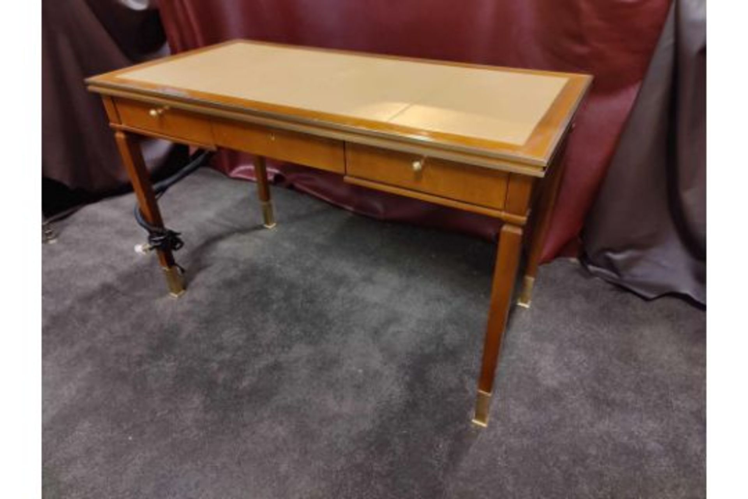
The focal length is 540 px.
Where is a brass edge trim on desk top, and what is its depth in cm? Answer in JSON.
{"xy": [331, 131], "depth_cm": 131.0}
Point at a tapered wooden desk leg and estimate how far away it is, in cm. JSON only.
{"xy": [498, 315], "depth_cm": 136.8}
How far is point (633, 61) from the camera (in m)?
1.781
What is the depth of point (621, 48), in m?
1.769
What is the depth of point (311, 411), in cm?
162.4
